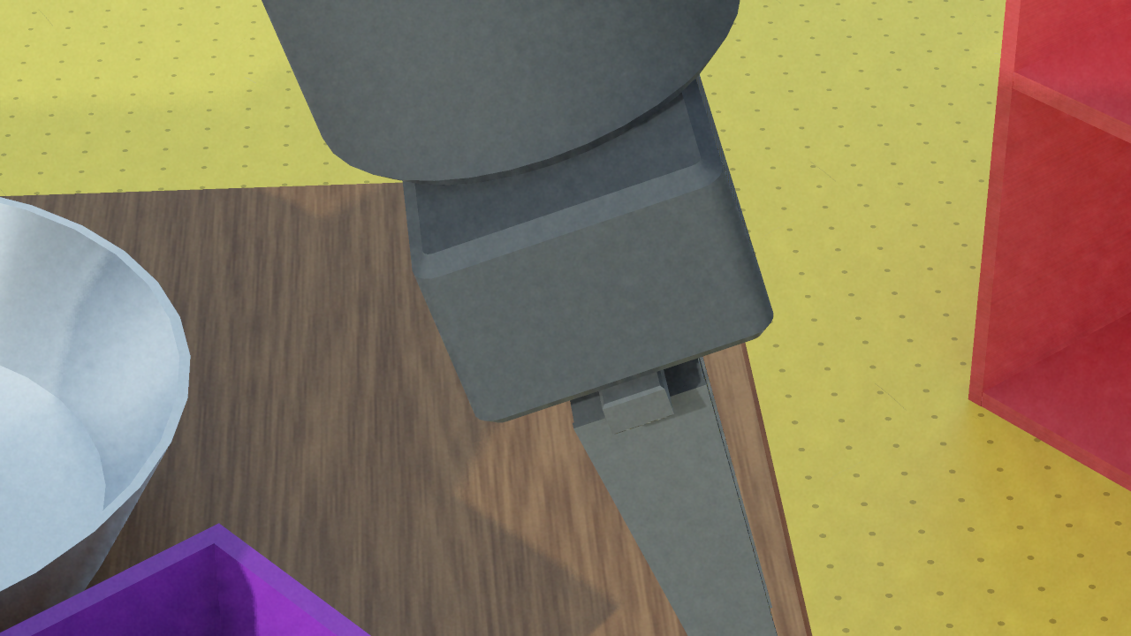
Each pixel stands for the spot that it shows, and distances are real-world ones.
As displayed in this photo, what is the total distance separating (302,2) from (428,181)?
1.33 inches

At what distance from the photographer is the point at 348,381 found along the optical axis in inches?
32.67

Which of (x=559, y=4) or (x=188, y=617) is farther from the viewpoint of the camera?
(x=188, y=617)

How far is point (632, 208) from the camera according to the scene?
1.307 ft

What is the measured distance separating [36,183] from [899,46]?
0.769 metres

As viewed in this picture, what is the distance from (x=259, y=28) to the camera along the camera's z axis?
2469mm

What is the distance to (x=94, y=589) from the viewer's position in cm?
67.8

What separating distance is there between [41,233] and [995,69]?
5.498 feet

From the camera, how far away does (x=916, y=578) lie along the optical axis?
70.44 inches

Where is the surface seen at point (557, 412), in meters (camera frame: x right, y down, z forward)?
(-0.002, 0.028, 0.815)

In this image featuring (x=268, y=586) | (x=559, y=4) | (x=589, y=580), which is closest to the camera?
(x=559, y=4)

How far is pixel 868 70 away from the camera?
2.399 meters

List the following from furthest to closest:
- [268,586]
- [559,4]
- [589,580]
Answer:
1. [589,580]
2. [268,586]
3. [559,4]

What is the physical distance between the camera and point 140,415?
771mm

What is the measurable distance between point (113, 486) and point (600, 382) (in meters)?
0.380

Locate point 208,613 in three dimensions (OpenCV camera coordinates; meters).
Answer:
(-0.092, 0.076, 0.703)

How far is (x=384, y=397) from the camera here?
0.822 meters

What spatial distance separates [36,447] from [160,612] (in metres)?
0.121

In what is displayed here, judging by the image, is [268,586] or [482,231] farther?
[268,586]

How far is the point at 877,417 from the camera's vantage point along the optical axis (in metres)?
1.946

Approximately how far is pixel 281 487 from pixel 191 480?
26mm

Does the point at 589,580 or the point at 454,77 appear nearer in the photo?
the point at 454,77

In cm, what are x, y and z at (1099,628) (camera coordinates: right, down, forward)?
(34.1, 19.8, 174.5)
